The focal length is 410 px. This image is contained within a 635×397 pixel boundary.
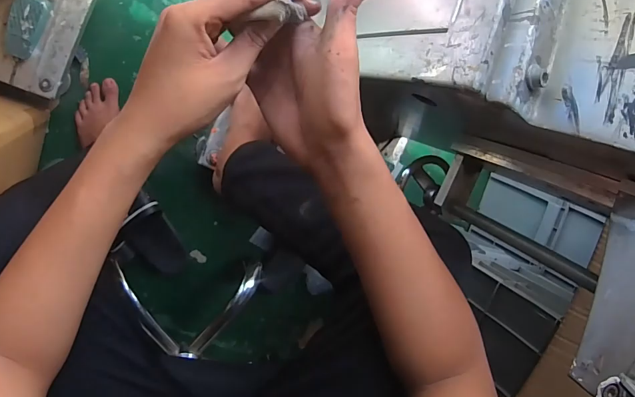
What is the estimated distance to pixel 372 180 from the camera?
0.28 metres

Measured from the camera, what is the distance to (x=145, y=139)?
24.5cm

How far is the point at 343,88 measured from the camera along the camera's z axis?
0.815ft

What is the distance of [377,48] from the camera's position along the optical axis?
41.7 cm

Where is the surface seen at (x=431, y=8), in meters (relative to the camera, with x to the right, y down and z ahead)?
(0.117, -0.178, 0.354)

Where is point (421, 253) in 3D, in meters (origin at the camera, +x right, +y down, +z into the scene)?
(0.081, 0.043, 0.308)

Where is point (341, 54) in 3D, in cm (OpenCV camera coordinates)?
(1.7, -8.8, 24.3)

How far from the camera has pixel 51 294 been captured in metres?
0.25

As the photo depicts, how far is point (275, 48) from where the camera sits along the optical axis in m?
0.28

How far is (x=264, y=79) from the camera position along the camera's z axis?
300 millimetres

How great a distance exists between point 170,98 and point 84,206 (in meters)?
0.10

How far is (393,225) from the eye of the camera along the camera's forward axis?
296 mm

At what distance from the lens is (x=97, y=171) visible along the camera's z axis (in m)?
0.24
